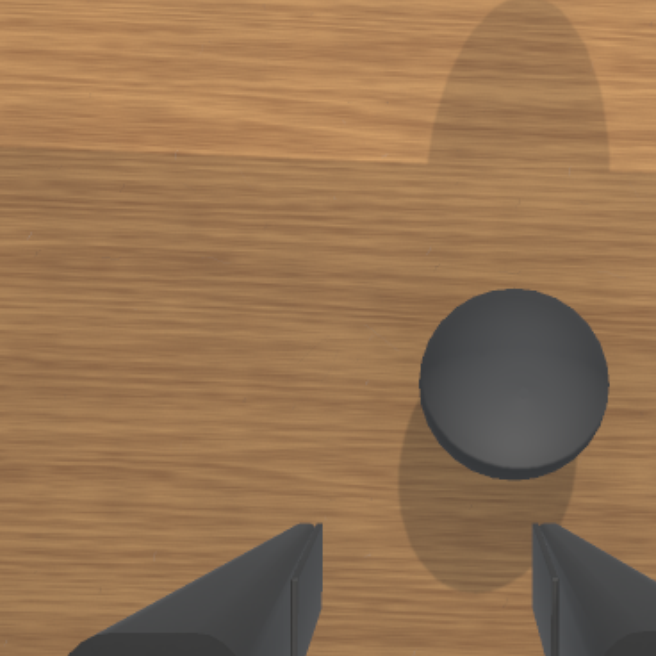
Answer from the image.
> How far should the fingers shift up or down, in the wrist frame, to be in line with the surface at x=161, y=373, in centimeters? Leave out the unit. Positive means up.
1
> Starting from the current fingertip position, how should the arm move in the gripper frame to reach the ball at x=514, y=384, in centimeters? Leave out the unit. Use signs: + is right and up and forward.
(3, 2, 12)
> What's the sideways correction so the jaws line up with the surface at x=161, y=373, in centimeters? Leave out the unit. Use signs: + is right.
-10
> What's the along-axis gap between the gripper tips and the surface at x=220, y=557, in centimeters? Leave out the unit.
18
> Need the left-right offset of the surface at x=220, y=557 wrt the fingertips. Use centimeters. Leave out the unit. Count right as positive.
-8
